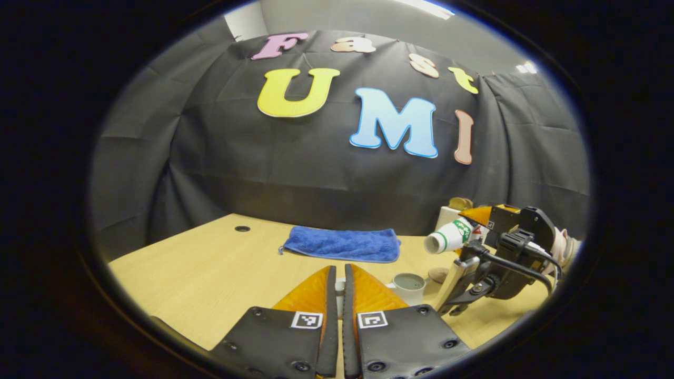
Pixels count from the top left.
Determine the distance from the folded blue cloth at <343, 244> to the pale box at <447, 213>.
43.8 cm

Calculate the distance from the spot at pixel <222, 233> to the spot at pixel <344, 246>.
38.9 cm

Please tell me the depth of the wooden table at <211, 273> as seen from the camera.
22.4 cm

